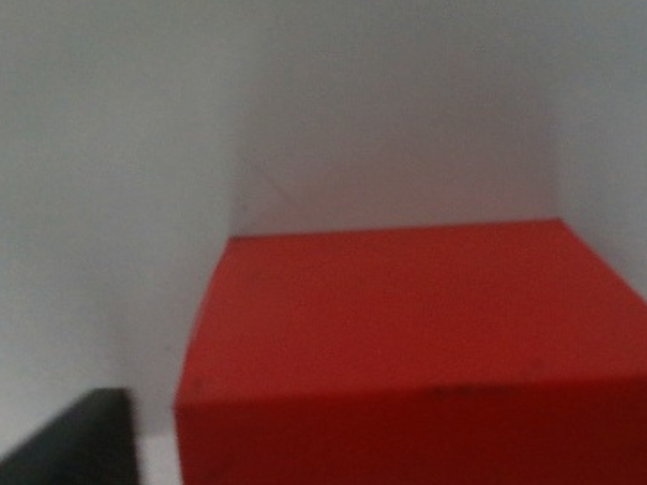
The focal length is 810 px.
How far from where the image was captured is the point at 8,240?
0.121 meters

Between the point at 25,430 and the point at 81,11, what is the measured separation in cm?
6.5

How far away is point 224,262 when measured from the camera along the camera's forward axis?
110 mm

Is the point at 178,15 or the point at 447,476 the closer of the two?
the point at 447,476

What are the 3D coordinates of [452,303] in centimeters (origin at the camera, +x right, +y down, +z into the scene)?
(1.5, 0.7, 9.4)

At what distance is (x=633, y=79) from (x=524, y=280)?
3.5cm

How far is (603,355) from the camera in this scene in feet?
0.279

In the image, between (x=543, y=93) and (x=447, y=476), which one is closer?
(x=447, y=476)

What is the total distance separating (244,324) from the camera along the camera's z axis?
0.089m

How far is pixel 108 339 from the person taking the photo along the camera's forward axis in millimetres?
126

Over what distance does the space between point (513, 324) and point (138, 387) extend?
0.064 m

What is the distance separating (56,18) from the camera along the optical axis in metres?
0.111

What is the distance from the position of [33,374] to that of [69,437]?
0.031 meters

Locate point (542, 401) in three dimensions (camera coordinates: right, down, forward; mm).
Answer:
(22, 16, 79)

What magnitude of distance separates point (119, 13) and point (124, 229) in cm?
3.0

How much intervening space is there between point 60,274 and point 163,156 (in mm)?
24

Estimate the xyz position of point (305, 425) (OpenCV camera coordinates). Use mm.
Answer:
(-2, 17, 76)

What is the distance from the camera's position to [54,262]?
122mm

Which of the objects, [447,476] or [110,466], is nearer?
[447,476]

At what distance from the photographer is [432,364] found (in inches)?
3.14

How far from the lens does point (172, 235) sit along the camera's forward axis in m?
0.120
